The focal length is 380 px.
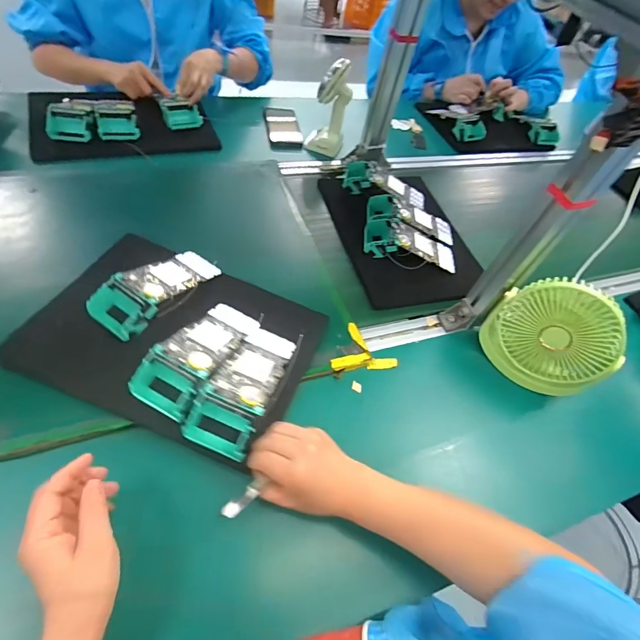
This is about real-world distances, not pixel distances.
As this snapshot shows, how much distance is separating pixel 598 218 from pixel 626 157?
2.235 feet

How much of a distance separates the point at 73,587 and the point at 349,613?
13.50 inches

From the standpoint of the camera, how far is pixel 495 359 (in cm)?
60.2

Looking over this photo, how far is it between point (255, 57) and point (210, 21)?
0.443 feet

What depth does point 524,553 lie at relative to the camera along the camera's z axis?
0.35m

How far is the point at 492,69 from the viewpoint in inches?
48.37

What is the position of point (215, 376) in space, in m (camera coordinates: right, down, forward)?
(-0.120, 0.065, 0.441)

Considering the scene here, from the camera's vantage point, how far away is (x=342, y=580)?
499 mm

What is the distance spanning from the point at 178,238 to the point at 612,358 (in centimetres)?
84.1

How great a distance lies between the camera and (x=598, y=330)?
0.50m

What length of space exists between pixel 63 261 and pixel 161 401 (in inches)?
16.36

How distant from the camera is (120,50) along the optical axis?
94.1 cm

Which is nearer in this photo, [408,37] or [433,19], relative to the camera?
[408,37]

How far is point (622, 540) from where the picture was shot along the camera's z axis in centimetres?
122.6

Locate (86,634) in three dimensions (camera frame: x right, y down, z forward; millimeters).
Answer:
(-181, 244, 296)

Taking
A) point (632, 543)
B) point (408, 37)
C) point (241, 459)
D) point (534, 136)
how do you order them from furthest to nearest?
point (632, 543) > point (534, 136) > point (408, 37) > point (241, 459)

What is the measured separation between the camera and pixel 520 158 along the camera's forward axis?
113.3cm

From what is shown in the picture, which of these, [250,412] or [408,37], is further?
[408,37]

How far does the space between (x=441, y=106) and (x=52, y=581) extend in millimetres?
1298

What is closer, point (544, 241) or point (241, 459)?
point (241, 459)

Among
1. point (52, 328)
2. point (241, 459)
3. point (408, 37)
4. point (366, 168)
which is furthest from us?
point (366, 168)

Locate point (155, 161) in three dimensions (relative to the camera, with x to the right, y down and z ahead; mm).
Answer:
(-341, -330, 793)

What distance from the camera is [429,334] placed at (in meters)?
0.62
